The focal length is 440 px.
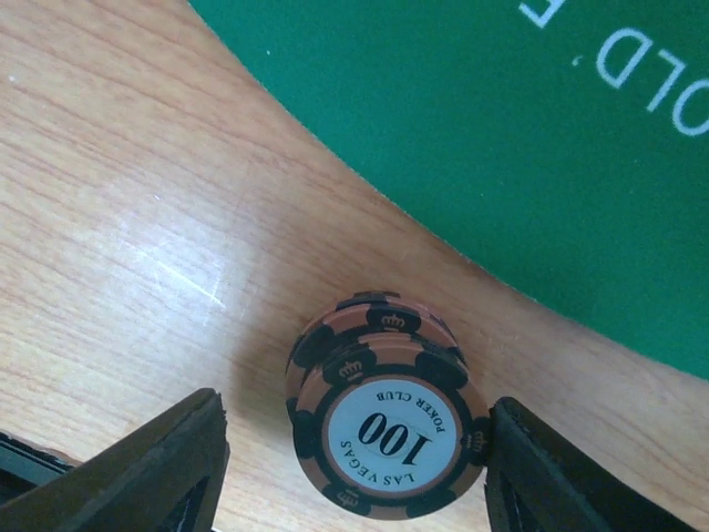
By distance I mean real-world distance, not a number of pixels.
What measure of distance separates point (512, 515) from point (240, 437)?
0.06 metres

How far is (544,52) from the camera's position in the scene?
83 mm

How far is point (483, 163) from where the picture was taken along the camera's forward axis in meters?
0.09

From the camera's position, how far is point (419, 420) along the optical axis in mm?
85

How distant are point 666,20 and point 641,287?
0.172 feet

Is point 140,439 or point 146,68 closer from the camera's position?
point 140,439

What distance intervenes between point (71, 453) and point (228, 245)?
71 mm

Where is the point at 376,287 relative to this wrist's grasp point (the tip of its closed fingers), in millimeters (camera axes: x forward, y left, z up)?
(2, -4, 29)

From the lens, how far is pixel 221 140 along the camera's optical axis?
0.301 ft

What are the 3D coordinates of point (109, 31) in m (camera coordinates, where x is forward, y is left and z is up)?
(0.088, 0.050, 0.048)

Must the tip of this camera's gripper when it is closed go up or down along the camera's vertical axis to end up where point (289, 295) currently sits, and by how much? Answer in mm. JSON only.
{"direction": "up", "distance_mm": 27}

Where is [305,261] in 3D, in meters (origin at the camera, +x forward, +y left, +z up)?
(0.097, 0.011, 0.001)

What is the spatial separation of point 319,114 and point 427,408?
62 mm

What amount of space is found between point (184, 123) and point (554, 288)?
87 millimetres

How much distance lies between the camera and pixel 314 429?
0.09 metres

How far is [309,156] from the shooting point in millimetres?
92

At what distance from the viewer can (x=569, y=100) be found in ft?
0.28

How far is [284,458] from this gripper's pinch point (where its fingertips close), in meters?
0.03

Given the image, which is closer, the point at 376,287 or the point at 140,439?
the point at 140,439

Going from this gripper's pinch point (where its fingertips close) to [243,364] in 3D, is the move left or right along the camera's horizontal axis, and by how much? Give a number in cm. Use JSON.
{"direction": "left", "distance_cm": 2.8}

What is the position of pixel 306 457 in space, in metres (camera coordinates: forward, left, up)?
(0.087, 0.010, -0.039)

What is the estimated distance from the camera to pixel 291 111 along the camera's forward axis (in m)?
0.09

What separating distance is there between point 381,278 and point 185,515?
5.9 centimetres

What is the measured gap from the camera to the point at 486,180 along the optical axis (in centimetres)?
8.9

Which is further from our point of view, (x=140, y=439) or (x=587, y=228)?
(x=587, y=228)
